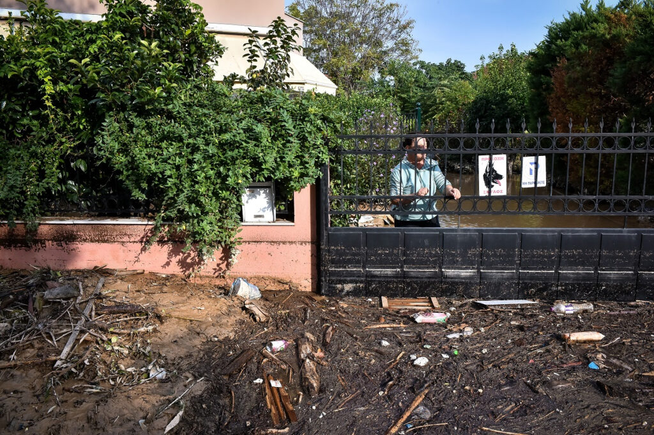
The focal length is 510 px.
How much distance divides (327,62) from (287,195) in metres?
27.1

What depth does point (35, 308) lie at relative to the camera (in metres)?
4.43

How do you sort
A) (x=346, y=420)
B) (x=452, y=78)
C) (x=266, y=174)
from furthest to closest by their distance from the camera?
(x=452, y=78), (x=266, y=174), (x=346, y=420)

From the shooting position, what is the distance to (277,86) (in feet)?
20.7

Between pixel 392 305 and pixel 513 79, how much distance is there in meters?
16.3

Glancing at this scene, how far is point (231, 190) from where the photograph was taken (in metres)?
5.18

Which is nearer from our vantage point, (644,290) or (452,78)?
(644,290)

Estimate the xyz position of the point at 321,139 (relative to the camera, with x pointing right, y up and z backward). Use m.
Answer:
(-0.05, 0.79, -5.17)

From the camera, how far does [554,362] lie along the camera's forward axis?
4.09 metres

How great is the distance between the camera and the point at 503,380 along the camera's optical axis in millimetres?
3846

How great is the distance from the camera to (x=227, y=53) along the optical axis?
1052cm

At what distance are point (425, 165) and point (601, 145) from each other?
172 centimetres

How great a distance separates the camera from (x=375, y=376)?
3.95 meters

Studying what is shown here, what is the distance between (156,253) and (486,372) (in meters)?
3.52

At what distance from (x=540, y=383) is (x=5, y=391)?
381 cm

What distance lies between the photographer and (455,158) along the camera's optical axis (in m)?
17.8

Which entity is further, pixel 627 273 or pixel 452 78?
pixel 452 78

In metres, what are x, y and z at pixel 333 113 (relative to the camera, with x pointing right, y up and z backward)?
(0.07, 1.06, -5.22)

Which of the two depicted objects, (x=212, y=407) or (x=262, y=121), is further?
(x=262, y=121)

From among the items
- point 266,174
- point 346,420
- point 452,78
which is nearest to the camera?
point 346,420

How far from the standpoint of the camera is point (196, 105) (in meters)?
5.27

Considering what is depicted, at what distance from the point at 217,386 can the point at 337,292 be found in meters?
2.03

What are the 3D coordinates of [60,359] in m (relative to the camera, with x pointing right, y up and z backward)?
(-1.97, -1.06, -3.79)
